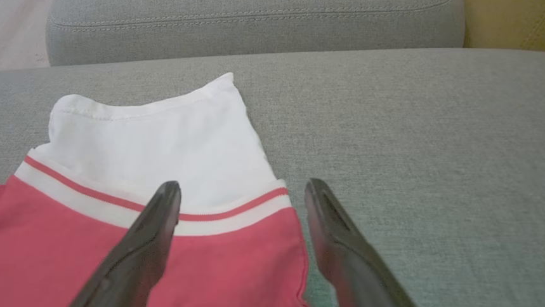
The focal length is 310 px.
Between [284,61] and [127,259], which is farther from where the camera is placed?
[284,61]

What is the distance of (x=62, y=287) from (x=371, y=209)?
0.158 m

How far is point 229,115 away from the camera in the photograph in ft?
0.672

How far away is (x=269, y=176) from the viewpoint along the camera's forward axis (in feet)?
0.567

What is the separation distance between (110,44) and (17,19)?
3.129ft

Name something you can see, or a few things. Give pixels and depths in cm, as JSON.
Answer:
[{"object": "grey woven sofa cushion", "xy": [466, 164], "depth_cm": 19.4}]

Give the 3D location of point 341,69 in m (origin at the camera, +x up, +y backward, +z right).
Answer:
(0.067, -0.260, 0.054)

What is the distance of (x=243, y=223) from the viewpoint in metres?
0.156

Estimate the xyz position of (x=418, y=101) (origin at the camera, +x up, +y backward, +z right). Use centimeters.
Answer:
(3.6, -23.0, 10.0)

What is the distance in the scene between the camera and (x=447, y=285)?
149mm

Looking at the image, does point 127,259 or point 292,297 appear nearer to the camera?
point 127,259

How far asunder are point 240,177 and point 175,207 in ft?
0.261

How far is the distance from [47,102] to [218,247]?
0.186m

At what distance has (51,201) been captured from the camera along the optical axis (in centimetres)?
16.1

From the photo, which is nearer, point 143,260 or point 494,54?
point 143,260

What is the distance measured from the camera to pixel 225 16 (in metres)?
0.368

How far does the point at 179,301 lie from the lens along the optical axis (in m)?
0.132

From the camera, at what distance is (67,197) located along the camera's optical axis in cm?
16.3
